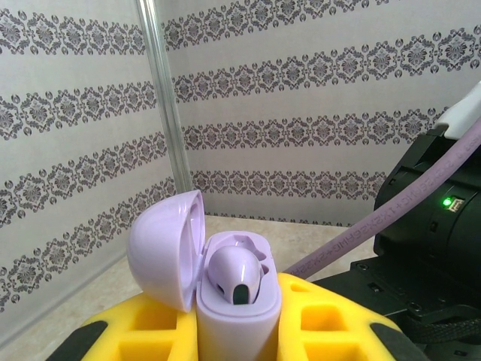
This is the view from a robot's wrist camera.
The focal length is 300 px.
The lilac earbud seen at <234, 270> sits 2.6 in from the camera.
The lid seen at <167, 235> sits 2.6 in from the camera.
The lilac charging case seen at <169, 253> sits 2.5 in from the camera.
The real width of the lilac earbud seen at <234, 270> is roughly 0.5 in.
